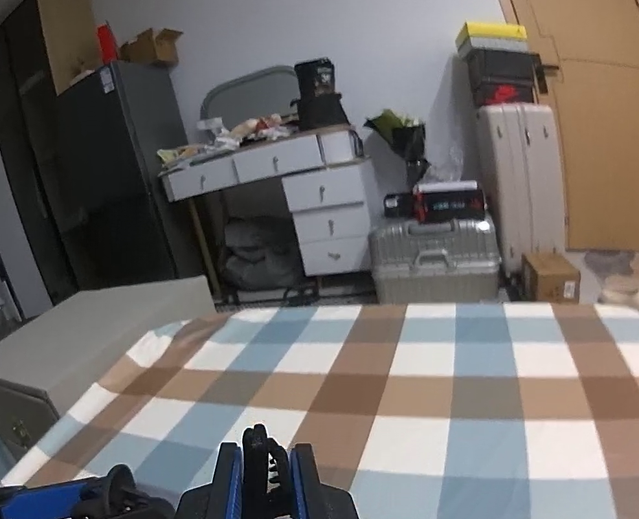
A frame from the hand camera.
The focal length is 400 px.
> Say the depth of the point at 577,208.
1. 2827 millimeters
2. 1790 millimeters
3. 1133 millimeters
2. 1790 millimeters
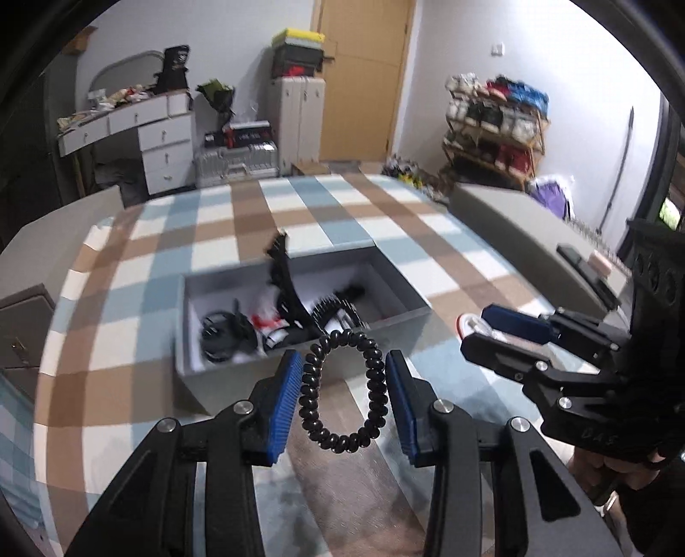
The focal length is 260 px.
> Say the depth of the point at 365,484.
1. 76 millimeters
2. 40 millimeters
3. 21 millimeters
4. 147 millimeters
4. 147 millimeters
